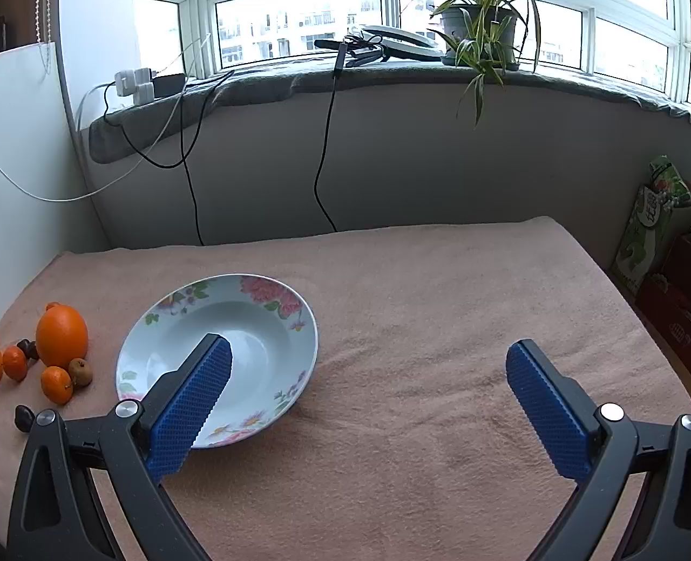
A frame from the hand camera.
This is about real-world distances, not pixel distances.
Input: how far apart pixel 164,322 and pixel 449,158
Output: 461mm.
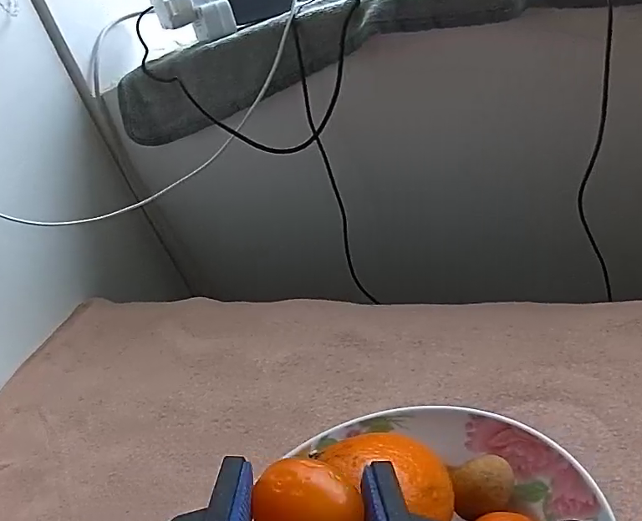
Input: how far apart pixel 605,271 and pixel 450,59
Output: 225mm.
